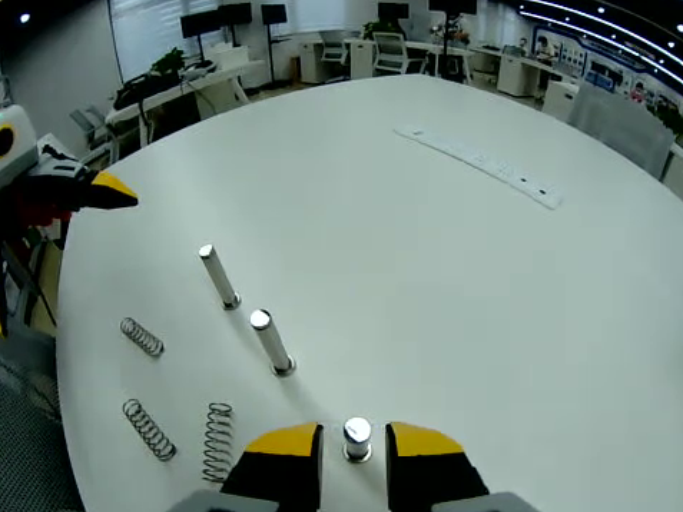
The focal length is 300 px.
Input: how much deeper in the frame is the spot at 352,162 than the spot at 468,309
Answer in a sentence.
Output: The front-to-back separation from the spot at 468,309 back to the spot at 352,162 is 7.3 inches.
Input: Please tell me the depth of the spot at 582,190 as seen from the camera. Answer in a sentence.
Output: From where the picture was taken, the spot at 582,190 is about 14.4 inches away.
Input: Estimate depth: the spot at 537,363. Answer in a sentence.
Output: From where the picture was taken, the spot at 537,363 is about 7.0 inches away.
